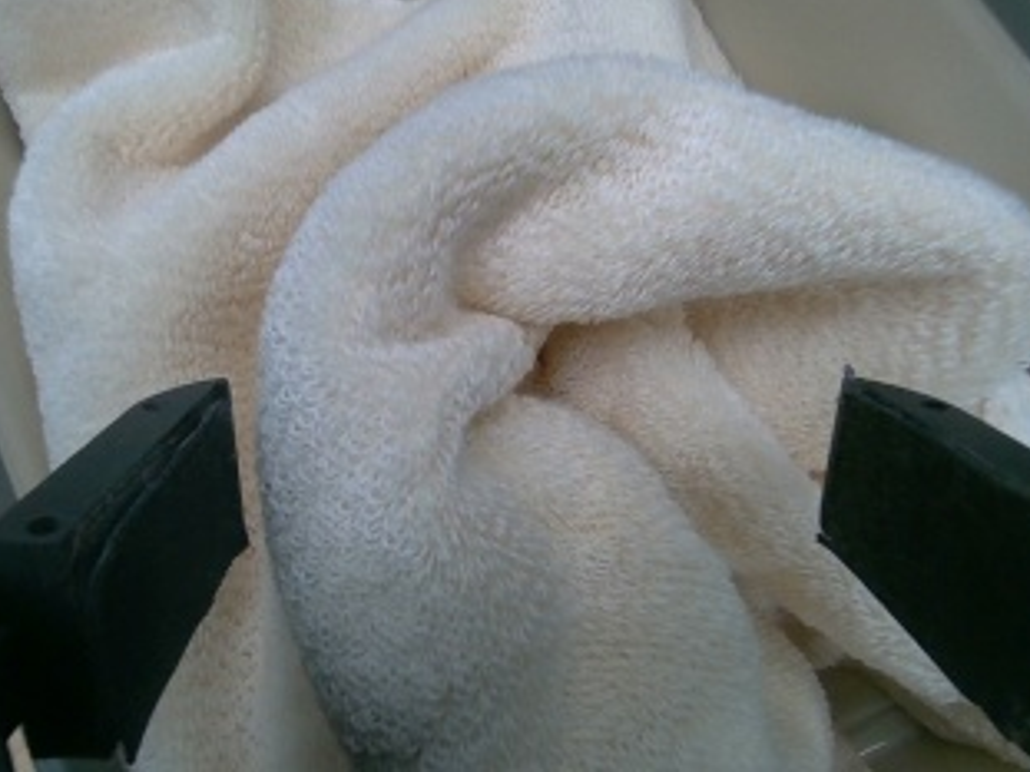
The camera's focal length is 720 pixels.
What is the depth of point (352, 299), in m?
0.087
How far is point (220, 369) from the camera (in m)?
0.122
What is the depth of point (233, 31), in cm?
14.8
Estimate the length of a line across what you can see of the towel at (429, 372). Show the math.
True size ≈ 15.9 cm
Endpoints: (34, 372), (1025, 372)
Apparent size = 1025 - 34 = 991 px
